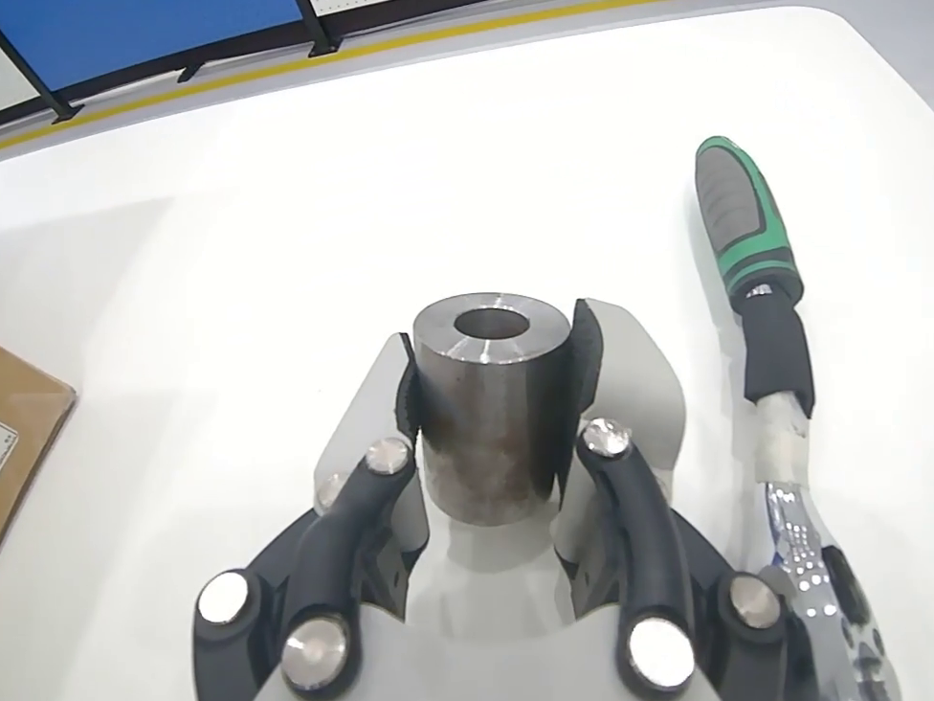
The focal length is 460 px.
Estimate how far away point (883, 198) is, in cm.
17.8
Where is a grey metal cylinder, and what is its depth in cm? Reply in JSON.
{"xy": [491, 354], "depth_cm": 9.4}
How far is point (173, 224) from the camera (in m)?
0.26
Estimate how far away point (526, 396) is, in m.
0.10
